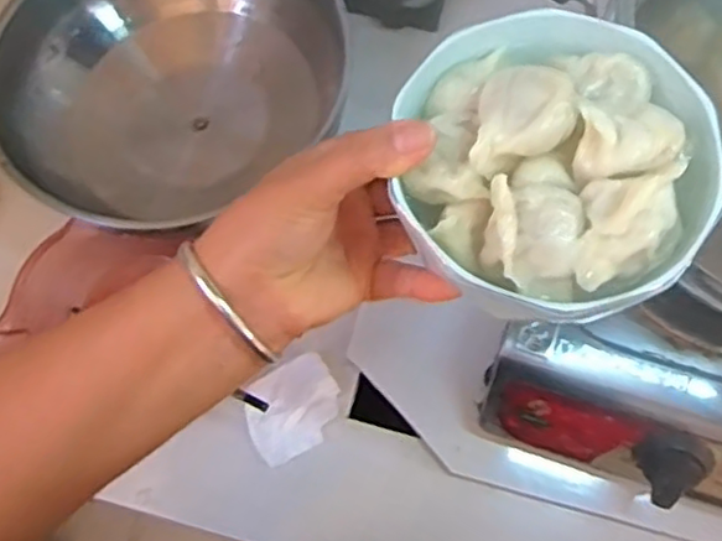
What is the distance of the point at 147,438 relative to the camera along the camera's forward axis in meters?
0.367

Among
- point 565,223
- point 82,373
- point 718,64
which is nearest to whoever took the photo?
point 565,223

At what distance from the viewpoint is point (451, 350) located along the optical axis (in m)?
0.665

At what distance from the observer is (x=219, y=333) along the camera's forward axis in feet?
1.129

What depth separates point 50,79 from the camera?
0.665 m

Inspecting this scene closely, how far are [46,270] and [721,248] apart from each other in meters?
0.518

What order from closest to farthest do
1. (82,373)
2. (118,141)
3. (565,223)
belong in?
(565,223) → (82,373) → (118,141)

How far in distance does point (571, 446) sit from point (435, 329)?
0.496ft

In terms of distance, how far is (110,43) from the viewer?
67.4 centimetres

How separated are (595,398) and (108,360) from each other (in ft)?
1.131

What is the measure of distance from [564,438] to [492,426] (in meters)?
0.060

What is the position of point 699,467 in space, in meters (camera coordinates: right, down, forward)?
(0.239, 0.139, 0.537)

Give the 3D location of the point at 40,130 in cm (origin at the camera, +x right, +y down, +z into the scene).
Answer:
(-25.2, -11.0, 64.1)

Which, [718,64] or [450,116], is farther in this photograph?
[718,64]

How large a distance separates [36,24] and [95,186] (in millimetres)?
142

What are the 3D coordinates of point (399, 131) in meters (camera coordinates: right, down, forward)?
(0.016, -0.056, 0.318)

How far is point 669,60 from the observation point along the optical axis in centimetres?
33.2

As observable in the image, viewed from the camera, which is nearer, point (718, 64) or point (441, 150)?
point (441, 150)

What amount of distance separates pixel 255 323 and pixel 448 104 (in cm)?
13.0

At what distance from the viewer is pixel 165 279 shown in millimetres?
342

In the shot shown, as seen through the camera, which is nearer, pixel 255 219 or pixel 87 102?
pixel 255 219

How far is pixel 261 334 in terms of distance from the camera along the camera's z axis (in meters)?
0.348

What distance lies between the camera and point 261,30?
2.127 feet
